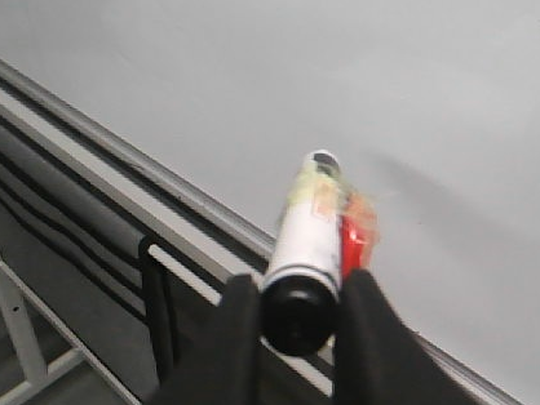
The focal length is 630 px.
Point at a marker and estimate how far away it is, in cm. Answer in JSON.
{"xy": [301, 284], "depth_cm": 10.6}
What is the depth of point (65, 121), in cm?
58.3
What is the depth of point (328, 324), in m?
0.10
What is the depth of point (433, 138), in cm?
27.9
